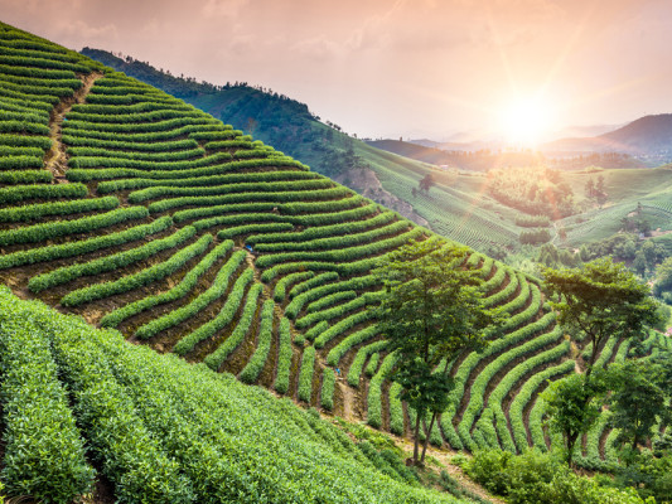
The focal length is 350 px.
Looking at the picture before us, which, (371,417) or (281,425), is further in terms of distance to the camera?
(371,417)

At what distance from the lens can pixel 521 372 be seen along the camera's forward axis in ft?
108

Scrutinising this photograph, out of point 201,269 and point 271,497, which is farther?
point 201,269

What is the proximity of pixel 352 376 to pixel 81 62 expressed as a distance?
5073 cm

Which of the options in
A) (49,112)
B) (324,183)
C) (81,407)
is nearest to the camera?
(81,407)

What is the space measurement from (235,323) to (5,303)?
14799 mm

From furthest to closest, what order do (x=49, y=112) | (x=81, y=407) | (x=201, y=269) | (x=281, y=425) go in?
(x=49, y=112)
(x=201, y=269)
(x=281, y=425)
(x=81, y=407)

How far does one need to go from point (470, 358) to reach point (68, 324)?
30820 millimetres

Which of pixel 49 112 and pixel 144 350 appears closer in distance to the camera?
pixel 144 350

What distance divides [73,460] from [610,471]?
34.5 meters

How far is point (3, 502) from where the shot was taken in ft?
17.6

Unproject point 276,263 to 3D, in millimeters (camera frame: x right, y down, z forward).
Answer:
(-5529, 1105, 32608)

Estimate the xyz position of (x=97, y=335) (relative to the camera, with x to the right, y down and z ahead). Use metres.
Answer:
(-8.38, 2.94, 12.18)

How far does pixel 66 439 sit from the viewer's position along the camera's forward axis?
649 centimetres

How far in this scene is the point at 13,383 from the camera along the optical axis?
25.1ft

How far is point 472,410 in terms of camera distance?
2763 centimetres

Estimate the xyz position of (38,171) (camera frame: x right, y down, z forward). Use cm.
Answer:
(-2086, -561, 2418)

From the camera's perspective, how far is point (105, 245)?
74.3 feet

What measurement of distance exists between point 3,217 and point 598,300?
114 feet

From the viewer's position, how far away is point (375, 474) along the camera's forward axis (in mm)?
13054

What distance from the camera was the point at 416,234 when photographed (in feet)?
150

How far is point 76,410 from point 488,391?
30.6 metres

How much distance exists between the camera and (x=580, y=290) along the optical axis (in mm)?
21223
